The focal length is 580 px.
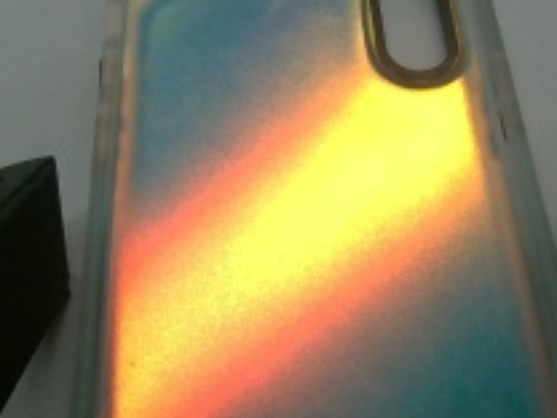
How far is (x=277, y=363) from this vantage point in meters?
0.094

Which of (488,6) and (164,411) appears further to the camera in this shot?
(488,6)

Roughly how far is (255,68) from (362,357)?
0.059 metres

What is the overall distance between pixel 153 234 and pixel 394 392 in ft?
0.156

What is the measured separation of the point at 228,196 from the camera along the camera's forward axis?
0.345ft

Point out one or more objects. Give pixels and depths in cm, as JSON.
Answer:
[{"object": "phone case", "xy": [317, 247], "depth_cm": 10.2}]

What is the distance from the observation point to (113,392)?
92mm

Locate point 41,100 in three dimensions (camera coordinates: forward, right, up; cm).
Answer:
(11.2, -4.7, 2.1)

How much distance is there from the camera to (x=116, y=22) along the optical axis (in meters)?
0.120

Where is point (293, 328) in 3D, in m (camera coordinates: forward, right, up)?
(0.097, 0.002, -0.019)

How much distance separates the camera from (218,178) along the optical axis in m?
0.107

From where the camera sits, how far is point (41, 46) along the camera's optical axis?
117 mm

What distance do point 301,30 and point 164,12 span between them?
2.9cm

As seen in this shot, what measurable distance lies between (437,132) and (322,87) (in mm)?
24

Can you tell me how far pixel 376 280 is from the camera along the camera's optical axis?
10.0 centimetres

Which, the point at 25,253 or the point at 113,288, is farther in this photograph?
the point at 113,288

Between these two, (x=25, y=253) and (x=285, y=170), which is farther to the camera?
(x=285, y=170)

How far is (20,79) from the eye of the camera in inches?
4.48
